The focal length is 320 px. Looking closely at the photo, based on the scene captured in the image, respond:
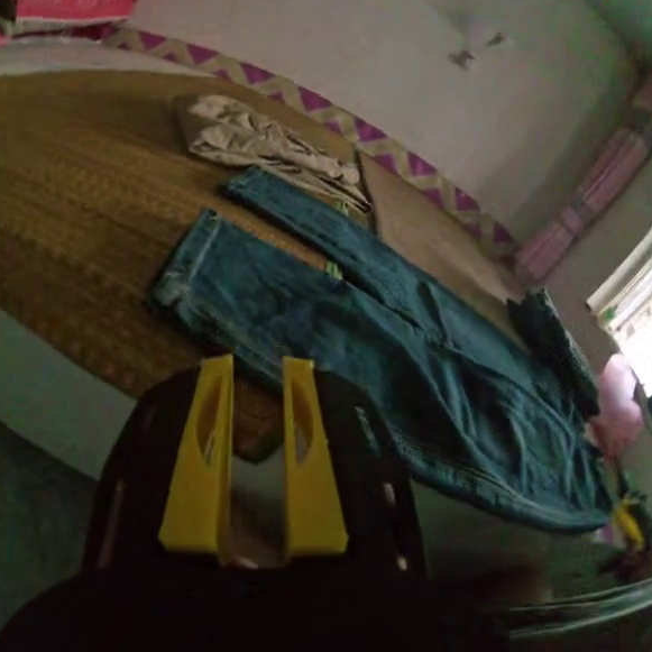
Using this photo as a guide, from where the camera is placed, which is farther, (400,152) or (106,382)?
(400,152)

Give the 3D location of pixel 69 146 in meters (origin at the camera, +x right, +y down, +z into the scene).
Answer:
(-0.355, -0.278, 0.323)

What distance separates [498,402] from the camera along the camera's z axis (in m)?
0.50

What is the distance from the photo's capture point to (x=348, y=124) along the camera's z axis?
1.81 metres

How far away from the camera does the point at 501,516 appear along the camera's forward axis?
36.1 centimetres

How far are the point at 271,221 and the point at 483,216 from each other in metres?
2.14

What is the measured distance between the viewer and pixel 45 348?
0.681 ft

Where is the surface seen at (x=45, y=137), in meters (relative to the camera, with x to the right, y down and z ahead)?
(-0.401, -0.305, 0.309)

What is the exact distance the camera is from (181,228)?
32.4 centimetres

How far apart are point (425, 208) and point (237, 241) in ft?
4.64

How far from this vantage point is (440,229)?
1.32m

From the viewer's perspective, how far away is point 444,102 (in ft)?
5.57

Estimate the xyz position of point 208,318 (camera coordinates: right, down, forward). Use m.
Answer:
(-0.094, -0.007, 0.245)

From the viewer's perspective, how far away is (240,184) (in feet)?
1.48

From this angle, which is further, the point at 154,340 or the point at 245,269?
the point at 245,269

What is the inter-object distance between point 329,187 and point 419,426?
50.5 cm

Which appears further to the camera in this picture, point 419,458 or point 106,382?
point 419,458

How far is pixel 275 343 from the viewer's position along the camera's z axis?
282 millimetres

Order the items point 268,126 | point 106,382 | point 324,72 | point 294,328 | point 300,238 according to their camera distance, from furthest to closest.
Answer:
point 324,72 > point 268,126 > point 300,238 > point 294,328 > point 106,382

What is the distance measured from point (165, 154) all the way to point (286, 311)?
0.37 meters

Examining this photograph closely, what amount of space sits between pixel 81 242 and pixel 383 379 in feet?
1.11

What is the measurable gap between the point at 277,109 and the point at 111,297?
1593 millimetres

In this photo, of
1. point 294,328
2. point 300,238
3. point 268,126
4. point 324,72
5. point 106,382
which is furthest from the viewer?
point 324,72
